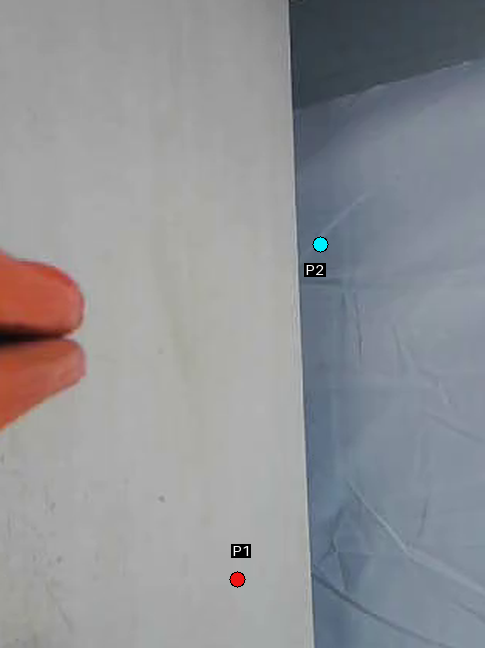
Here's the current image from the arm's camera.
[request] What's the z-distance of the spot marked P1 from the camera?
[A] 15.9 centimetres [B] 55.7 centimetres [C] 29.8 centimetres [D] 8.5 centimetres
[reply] [B] 55.7 centimetres
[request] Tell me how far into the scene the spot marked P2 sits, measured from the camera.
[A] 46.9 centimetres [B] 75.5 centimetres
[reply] [B] 75.5 centimetres
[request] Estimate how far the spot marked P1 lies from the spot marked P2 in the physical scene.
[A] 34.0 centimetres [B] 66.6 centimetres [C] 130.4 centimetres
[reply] [A] 34.0 centimetres
